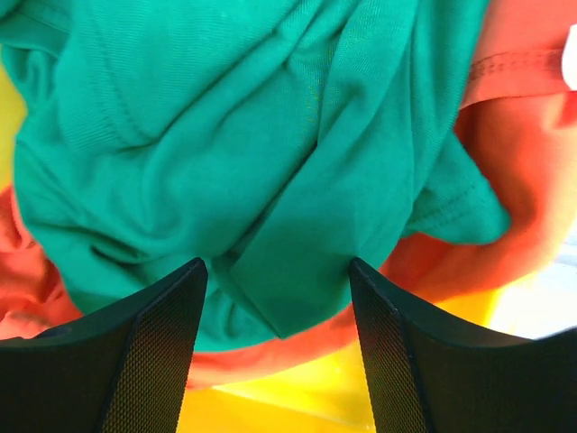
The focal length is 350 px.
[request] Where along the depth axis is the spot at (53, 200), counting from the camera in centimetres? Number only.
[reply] 16.3
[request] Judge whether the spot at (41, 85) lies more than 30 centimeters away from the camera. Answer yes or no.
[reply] No
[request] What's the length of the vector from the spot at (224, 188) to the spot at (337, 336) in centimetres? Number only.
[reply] 10.8
